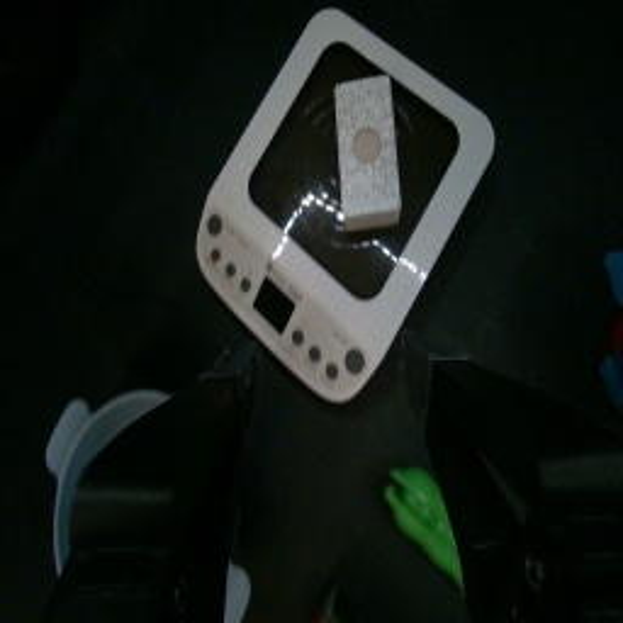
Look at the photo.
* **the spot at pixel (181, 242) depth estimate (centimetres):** 32.0
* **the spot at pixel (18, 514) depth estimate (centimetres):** 30.2
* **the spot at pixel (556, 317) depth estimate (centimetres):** 27.1
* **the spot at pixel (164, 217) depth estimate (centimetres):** 32.6
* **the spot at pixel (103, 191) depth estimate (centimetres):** 34.0
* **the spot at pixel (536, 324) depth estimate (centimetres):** 27.2
